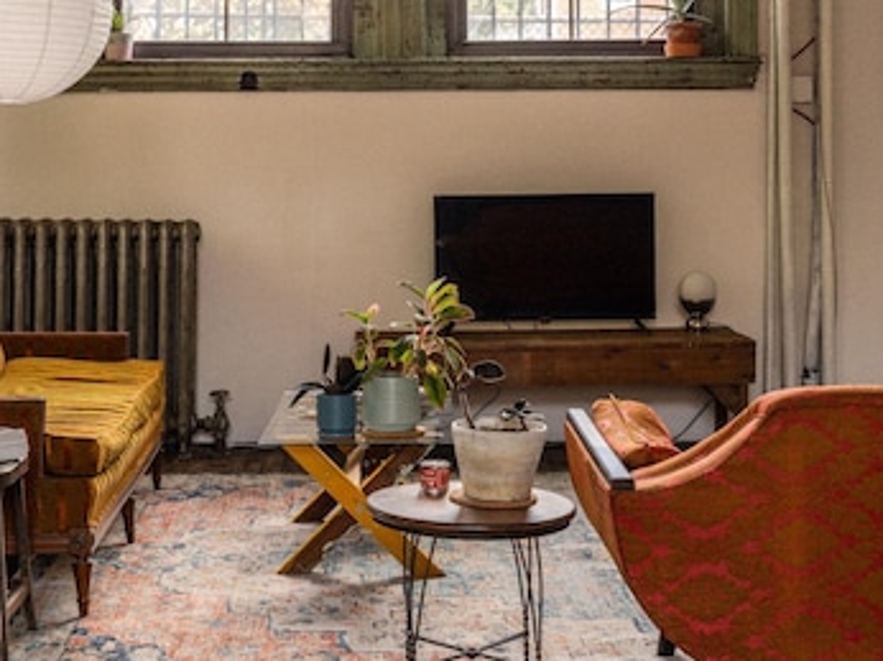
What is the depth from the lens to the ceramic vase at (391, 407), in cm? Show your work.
Edges: (359, 402), (422, 402)
Actual size across the line of sight ≈ 19.0 cm
Size in pixels = 422 - 359 = 63 px
Focal length ≈ 1520 px
Distance = focal length · actual size / size in pixels = 1520 · 19.0 / 63 = 458.4 cm
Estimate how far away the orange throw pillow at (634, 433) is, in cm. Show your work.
Edges: (608, 396), (656, 463)
Actual size across the line of sight ≈ 20.0 cm
Size in pixels = √((656 - 608)² + (463 - 396)²) = 82 px
Distance = focal length · actual size / size in pixels = 1520 · 20.0 / 82 = 370.7 cm
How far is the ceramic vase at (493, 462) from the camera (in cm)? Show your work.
Edges: (450, 435), (546, 435)
Actual size across the line of sight ≈ 21.5 cm
Size in pixels = 546 - 450 = 96 px
Distance = focal length · actual size / size in pixels = 1520 · 21.5 / 96 = 340.4 cm
